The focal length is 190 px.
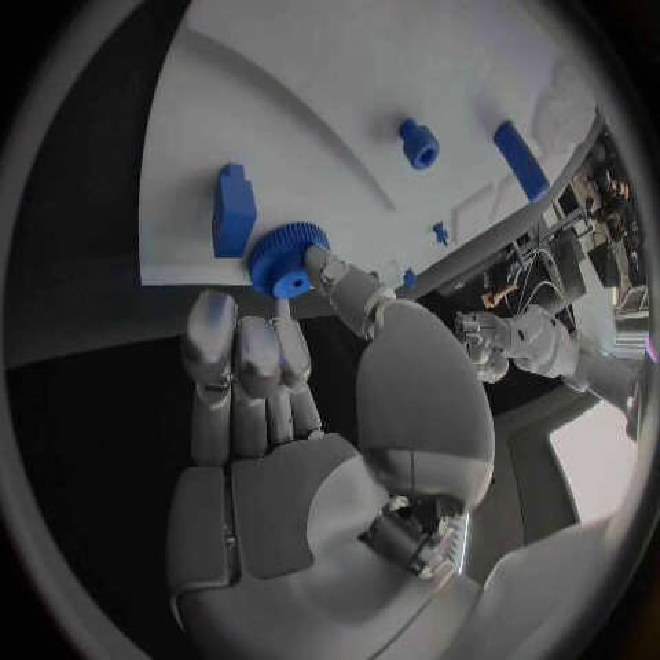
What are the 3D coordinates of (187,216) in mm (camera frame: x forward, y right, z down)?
(70, -66, -43)

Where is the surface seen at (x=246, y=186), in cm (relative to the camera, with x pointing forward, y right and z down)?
(6.2, -3.1, -4.5)

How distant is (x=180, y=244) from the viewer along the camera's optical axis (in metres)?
0.08

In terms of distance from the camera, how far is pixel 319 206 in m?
0.10

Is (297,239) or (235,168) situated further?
(297,239)

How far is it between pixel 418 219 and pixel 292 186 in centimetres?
13.1

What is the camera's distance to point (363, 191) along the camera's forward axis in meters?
0.10

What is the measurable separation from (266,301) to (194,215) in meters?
0.13

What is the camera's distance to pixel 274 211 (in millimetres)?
94

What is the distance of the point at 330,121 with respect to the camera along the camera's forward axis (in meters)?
0.05

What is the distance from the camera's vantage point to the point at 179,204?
6.2cm

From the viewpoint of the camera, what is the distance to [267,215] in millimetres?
95

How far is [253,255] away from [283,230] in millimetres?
25

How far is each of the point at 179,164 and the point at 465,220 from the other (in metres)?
0.26

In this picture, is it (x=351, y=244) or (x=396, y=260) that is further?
(x=396, y=260)

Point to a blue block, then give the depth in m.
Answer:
[234,209], 0.057 m

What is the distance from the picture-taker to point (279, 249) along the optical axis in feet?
0.35
